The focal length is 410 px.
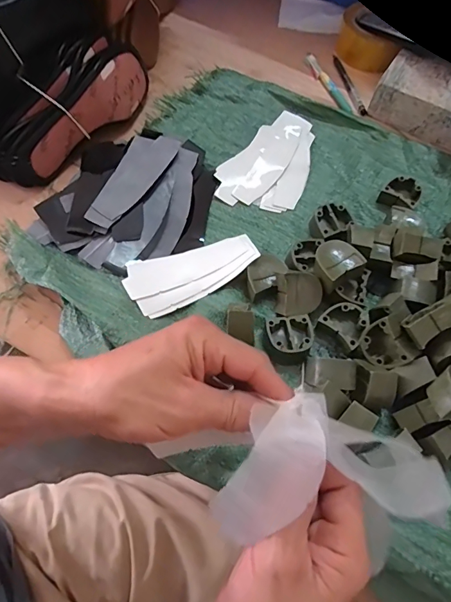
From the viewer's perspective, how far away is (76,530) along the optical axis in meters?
0.394

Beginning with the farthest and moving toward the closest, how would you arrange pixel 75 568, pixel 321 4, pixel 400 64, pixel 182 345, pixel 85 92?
pixel 321 4, pixel 400 64, pixel 85 92, pixel 75 568, pixel 182 345

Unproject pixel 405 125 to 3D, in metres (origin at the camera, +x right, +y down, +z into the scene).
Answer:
(0.242, -0.237, 0.554)

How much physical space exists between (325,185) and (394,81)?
17.0cm

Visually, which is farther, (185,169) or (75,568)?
(185,169)

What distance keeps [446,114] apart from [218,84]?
0.984ft

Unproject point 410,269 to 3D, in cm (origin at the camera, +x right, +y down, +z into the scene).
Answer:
(19.0, -3.2, 42.0)

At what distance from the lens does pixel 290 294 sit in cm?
40.6

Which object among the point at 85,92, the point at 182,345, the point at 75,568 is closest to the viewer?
the point at 182,345

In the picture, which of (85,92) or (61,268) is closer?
(61,268)

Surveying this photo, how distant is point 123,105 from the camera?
0.519 m

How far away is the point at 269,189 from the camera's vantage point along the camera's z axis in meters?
0.501

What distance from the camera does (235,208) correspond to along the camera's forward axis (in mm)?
489

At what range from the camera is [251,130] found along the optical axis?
0.547 meters

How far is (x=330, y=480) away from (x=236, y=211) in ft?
1.067

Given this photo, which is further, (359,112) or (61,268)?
(359,112)

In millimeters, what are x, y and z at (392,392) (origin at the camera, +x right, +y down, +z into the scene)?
(145, 79, 357)

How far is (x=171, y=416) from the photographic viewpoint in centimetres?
22.5

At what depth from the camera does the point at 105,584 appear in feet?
1.209

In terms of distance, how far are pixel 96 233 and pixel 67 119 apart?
0.485 ft

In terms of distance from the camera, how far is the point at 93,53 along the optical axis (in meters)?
0.485

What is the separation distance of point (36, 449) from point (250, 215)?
3.062ft

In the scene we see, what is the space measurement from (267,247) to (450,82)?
33.6 centimetres
